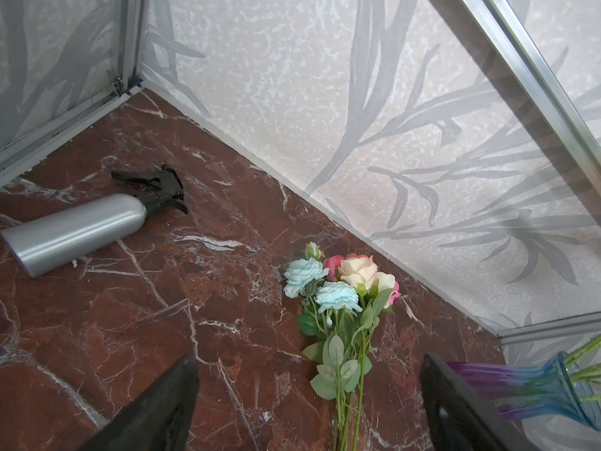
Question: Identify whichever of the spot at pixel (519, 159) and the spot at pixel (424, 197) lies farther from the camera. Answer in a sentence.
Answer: Between the spot at pixel (519, 159) and the spot at pixel (424, 197), the more distant from the lens is the spot at pixel (424, 197).

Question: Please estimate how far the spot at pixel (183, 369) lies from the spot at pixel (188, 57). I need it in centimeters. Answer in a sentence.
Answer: The distance from the spot at pixel (183, 369) to the spot at pixel (188, 57) is 49 cm.

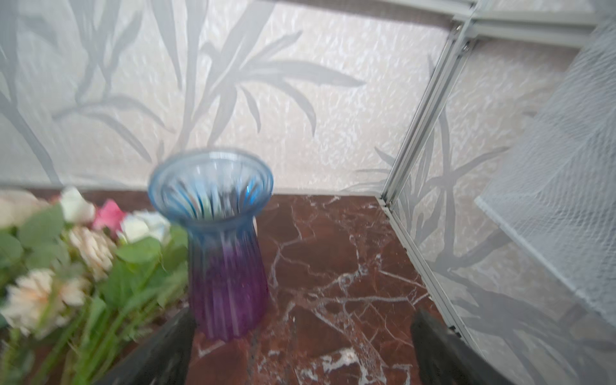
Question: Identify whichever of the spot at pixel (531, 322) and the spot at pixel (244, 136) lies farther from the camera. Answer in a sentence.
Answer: Between the spot at pixel (531, 322) and the spot at pixel (244, 136), the more distant from the lens is the spot at pixel (244, 136).

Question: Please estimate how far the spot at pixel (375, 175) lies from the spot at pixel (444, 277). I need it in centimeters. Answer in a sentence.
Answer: The distance from the spot at pixel (375, 175) to the spot at pixel (444, 277) is 27 cm.

